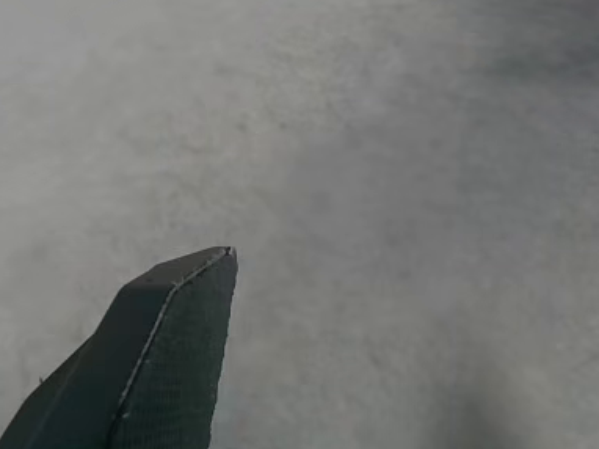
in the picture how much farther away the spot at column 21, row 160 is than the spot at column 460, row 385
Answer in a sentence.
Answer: Taking the spot at column 460, row 385 as the reference, the spot at column 21, row 160 is farther away by 0.061 metres.
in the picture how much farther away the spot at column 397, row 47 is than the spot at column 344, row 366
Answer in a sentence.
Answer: Taking the spot at column 344, row 366 as the reference, the spot at column 397, row 47 is farther away by 0.092 metres.
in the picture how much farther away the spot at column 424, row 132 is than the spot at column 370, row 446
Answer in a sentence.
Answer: Taking the spot at column 370, row 446 as the reference, the spot at column 424, row 132 is farther away by 0.068 metres.
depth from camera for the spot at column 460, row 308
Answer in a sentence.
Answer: The range from the camera to the spot at column 460, row 308 is 0.142 metres.
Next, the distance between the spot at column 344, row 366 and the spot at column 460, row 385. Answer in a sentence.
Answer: Measured in 3D, the distance from the spot at column 344, row 366 to the spot at column 460, row 385 is 0.025 metres.
